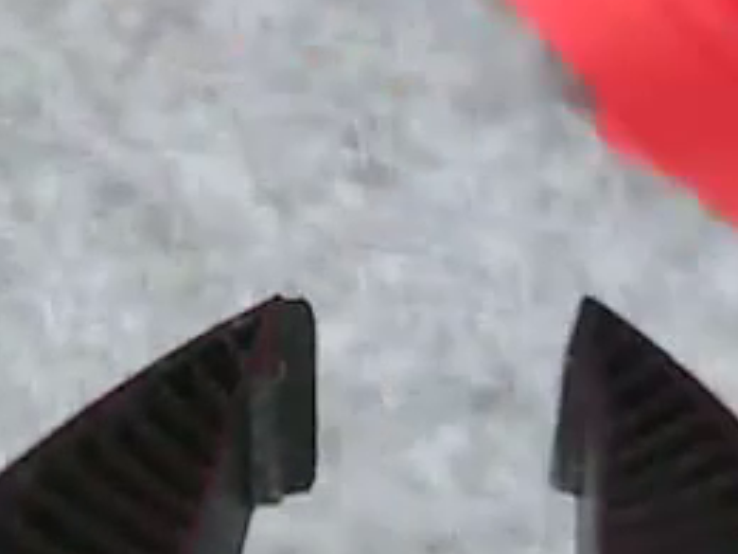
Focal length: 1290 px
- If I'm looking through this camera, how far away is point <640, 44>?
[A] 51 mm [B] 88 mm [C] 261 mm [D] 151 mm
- D
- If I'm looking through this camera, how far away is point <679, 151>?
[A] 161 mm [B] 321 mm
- A
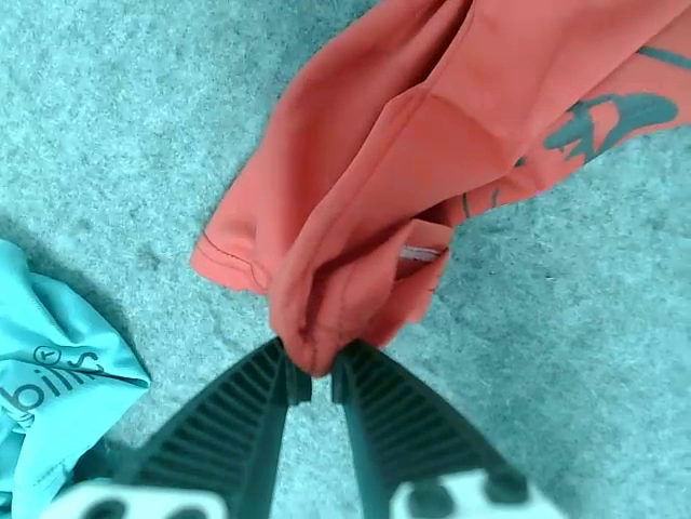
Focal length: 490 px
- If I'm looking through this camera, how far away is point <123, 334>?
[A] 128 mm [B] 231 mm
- B
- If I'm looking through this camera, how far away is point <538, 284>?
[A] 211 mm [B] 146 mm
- A
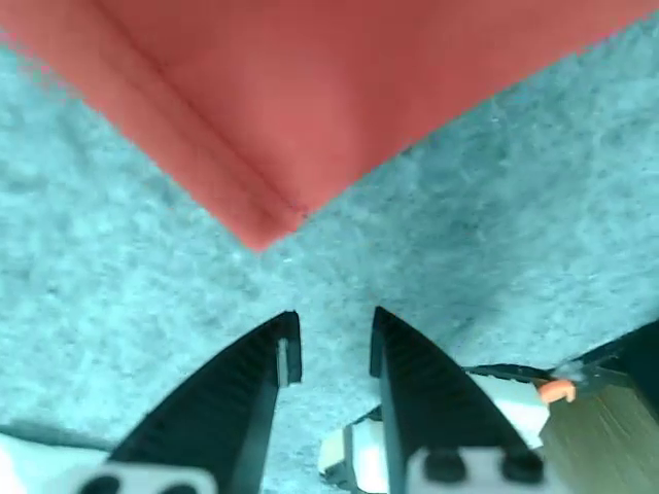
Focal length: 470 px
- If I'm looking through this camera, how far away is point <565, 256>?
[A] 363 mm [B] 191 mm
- B
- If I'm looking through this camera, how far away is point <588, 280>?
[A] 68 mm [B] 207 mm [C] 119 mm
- B
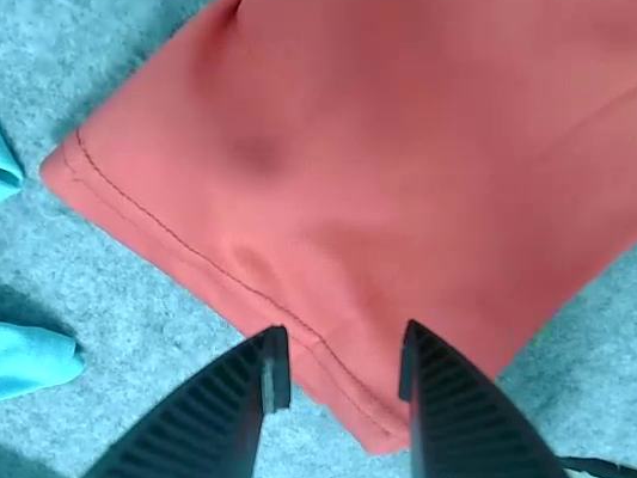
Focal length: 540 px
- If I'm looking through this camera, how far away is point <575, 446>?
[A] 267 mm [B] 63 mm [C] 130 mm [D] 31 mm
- A
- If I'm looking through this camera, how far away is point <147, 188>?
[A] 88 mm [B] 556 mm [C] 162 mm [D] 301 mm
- C
